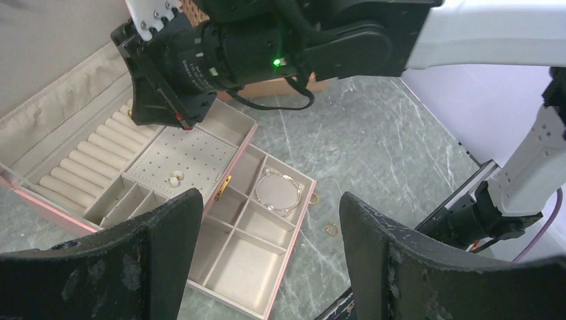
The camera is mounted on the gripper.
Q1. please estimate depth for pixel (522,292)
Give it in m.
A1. 0.040 m or so.

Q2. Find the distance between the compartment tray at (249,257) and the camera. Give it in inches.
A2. Approximately 15.5 in.

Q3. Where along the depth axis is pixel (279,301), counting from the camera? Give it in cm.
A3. About 38.5 cm from the camera.

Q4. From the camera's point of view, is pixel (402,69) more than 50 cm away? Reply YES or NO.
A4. NO

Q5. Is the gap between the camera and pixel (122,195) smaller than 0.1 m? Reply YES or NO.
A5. NO

